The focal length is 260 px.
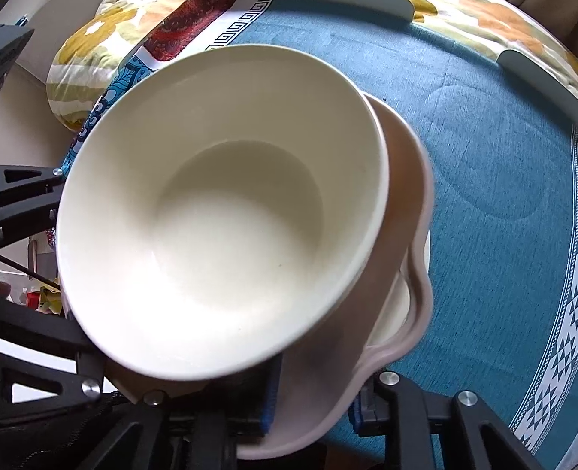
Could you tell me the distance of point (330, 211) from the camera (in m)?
0.102

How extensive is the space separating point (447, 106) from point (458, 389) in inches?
8.51

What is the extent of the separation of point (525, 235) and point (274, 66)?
0.654ft

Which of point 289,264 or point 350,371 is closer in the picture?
point 350,371

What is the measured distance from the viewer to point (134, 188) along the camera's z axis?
109mm

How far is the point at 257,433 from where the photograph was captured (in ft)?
0.190

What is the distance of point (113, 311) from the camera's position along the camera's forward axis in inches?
3.02

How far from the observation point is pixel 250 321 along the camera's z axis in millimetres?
95

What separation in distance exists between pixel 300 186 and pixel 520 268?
0.553ft

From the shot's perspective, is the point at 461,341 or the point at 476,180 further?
the point at 476,180

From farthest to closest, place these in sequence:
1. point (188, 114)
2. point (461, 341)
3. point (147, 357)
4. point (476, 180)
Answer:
1. point (476, 180)
2. point (461, 341)
3. point (188, 114)
4. point (147, 357)

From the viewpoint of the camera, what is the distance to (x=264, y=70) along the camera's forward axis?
0.091 m

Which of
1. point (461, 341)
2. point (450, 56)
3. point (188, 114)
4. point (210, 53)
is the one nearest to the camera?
point (210, 53)

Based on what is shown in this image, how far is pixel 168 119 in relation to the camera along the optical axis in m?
0.104

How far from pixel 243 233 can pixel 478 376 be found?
0.577 ft

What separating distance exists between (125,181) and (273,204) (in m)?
0.072

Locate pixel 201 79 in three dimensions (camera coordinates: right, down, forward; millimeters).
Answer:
(-39, -68, 95)

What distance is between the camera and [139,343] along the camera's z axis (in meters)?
0.070

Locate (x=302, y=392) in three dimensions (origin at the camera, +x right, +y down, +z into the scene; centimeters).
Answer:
(0.3, 4.9, 7.1)

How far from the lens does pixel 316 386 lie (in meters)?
0.069

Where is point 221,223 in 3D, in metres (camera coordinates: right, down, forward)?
(-0.030, -0.005, 0.114)

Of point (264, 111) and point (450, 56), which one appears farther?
point (450, 56)

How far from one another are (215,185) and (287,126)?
0.140ft
